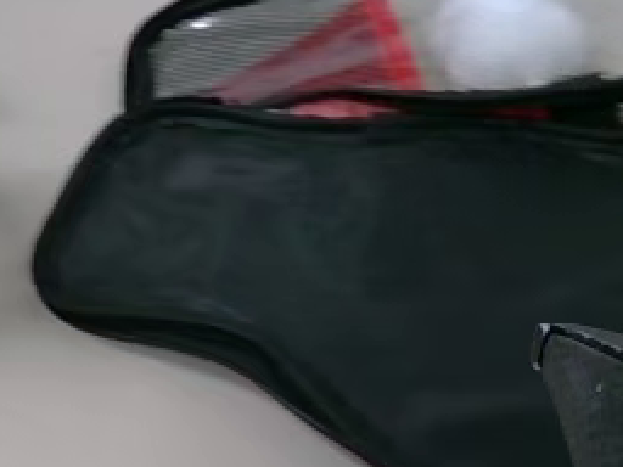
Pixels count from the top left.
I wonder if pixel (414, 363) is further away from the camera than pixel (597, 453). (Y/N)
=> Y
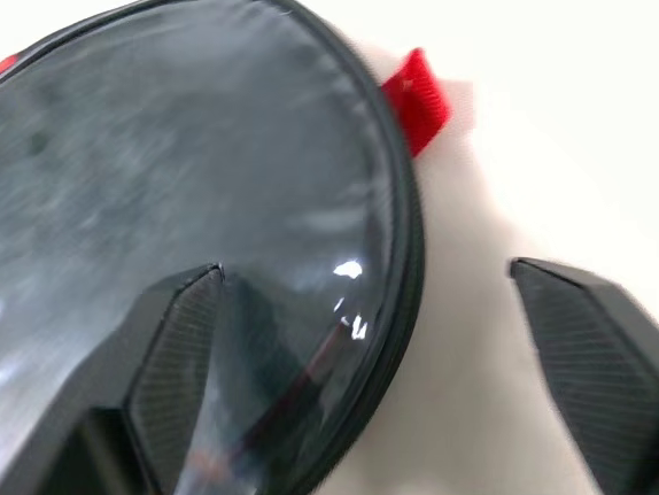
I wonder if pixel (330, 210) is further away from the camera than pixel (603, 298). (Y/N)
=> Y
